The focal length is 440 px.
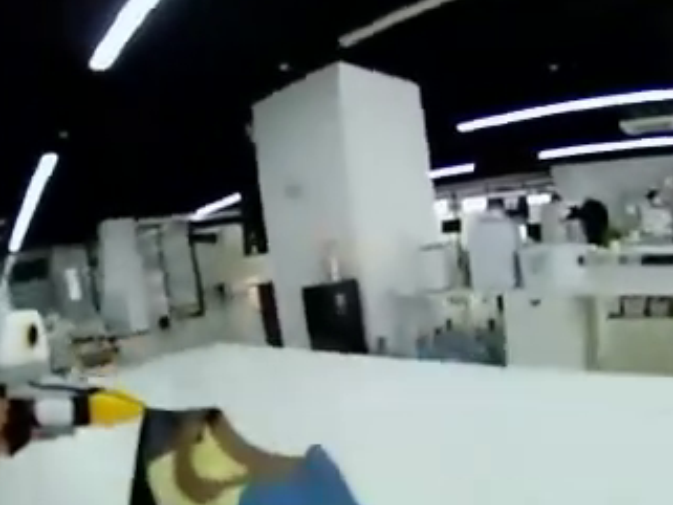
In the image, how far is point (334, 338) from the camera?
9.377 ft

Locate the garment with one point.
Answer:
(204, 487)

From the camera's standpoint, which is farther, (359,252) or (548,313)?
(359,252)

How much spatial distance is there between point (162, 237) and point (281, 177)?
3.292 meters

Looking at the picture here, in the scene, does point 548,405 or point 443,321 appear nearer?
point 548,405

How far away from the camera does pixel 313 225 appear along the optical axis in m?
3.207

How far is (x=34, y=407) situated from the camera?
309 millimetres

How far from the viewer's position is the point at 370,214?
304.6 cm

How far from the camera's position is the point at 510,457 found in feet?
2.023

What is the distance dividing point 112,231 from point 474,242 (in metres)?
4.977

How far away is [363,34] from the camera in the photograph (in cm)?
288.3

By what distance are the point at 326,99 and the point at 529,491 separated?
298.2 cm

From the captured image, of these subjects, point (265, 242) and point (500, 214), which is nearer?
point (500, 214)

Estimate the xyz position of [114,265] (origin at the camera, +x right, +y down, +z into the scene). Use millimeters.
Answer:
(-3050, 93, 5536)

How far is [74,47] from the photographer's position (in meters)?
2.419

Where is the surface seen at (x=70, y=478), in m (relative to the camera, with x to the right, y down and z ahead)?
(-0.561, 0.441, 0.702)

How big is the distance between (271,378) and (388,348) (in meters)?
1.836

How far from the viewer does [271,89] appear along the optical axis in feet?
12.576
